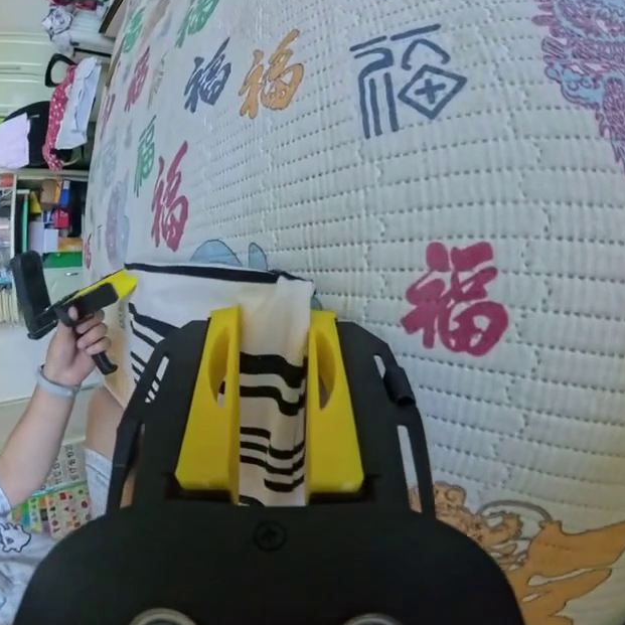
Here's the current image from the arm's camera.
Q: Measure how much further back point x=79, y=413 is relative to point x=56, y=164. [centimetres] Leave out the unit.
A: 86.9
Q: How far away does point x=470, y=504 sit from the point where this was shot? [centimetres] Leave out the unit.
A: 9.9
Q: Measure how far point x=370, y=253 and point x=442, y=238 are from each other. [centimetres] Leave out the unit.
A: 3.2
Q: What's the camera's distance to point x=472, y=118? [centimetres] Leave out the unit.
A: 8.6
Q: Give the depth of point x=383, y=206 relative to the camera. [centimetres] Leave out the unit.
A: 11.6
Q: how far away is point x=442, y=238 from the camera in this shot
[centimetres] Leave out the unit.
A: 10.3
Q: Point x=472, y=118 to point x=470, y=504, how far? [centimetres] Leave out the unit.
A: 16.0
Q: From the camera, how far is point x=370, y=253? [centimetres] Leave out the unit.
A: 12.4
